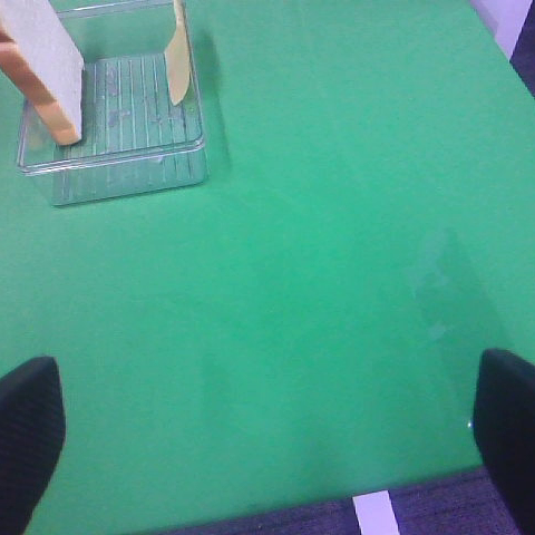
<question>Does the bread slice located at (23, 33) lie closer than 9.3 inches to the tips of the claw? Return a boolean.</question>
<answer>False</answer>
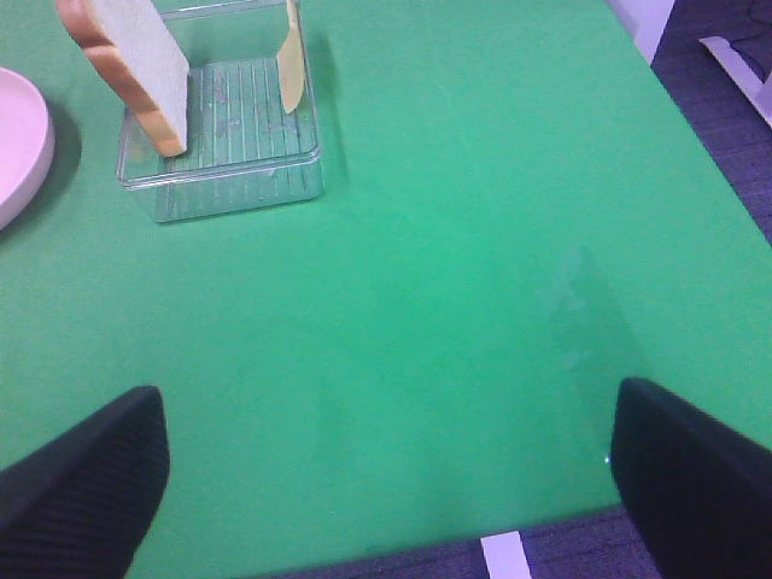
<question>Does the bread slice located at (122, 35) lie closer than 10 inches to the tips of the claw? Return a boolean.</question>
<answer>False</answer>
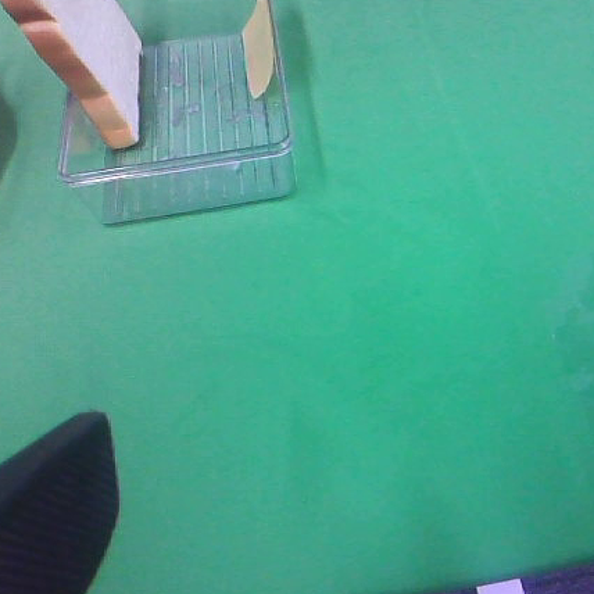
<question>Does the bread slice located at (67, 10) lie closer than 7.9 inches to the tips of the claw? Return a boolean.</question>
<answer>False</answer>
